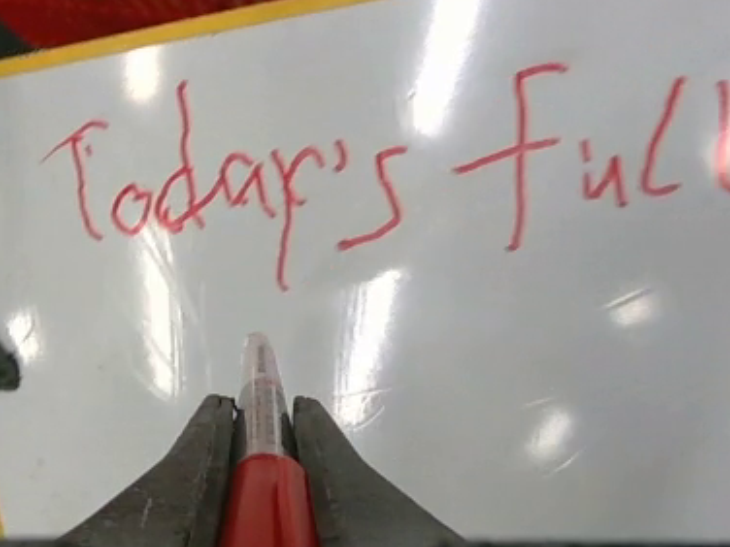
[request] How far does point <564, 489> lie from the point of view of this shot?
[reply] From the lens, point <564, 489> is about 10 in away.
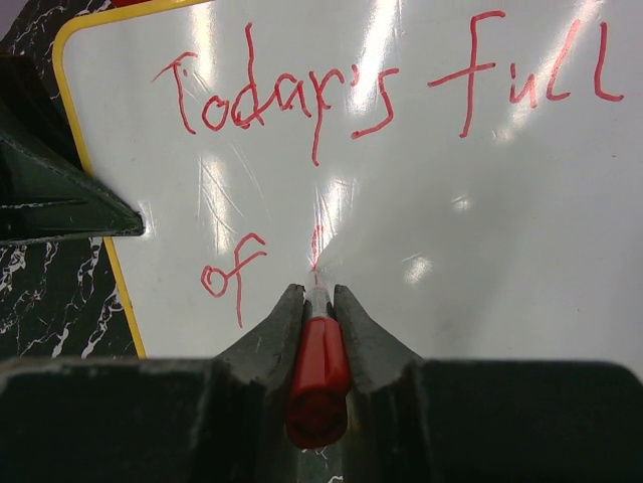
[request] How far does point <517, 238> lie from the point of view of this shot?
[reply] From the lens, point <517, 238> is about 8 in away.
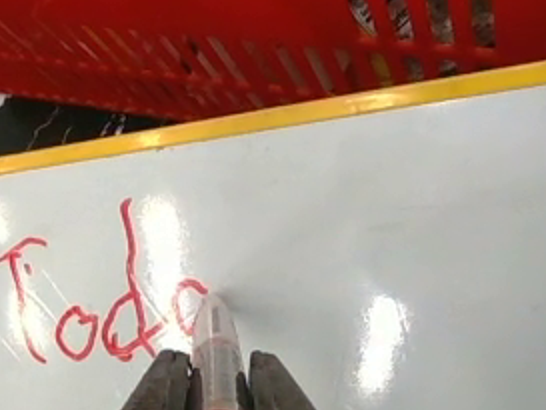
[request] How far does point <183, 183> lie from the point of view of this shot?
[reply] From the lens, point <183, 183> is about 9 in away.
